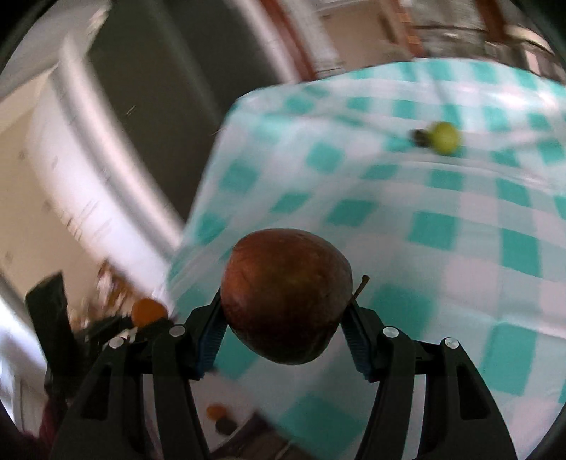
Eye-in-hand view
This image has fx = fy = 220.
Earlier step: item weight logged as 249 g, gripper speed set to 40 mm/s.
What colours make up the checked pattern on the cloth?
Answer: The checked cloth is teal green and white.
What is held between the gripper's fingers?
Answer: A dark red, round fruit
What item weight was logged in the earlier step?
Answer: 249 g
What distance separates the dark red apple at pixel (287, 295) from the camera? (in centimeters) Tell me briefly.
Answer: Its depth is about 8.3cm.
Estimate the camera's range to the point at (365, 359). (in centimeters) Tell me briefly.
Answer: 6.8cm, roughly.
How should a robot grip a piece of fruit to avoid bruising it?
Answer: Gently, with light pressure
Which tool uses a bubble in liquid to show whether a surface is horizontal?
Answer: A spirit level
